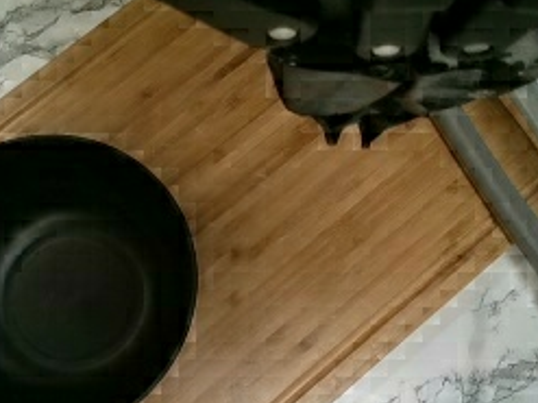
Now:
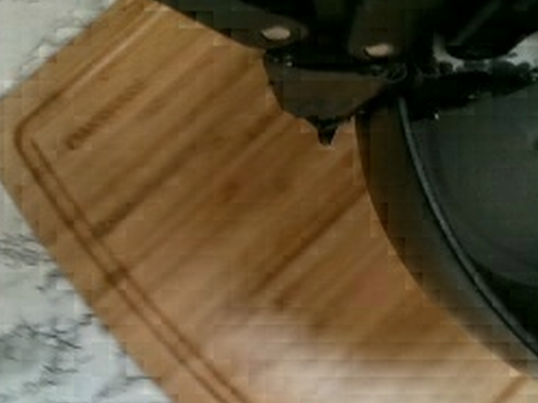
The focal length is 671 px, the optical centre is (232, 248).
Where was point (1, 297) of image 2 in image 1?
out of view
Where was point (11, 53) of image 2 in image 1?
out of view
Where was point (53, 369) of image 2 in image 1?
out of view
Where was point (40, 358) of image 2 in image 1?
out of view
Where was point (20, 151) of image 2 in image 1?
out of view
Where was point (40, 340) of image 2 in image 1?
out of view
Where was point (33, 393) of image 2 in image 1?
out of view
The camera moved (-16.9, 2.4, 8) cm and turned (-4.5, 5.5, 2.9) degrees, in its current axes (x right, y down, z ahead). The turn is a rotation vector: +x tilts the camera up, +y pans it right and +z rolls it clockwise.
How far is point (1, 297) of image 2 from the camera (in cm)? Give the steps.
In image 1: out of view, so can't triangulate
Depth by eye: about 34.1 cm
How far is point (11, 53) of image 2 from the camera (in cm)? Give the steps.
In image 1: out of view, so can't triangulate
Depth by eye: about 35.5 cm
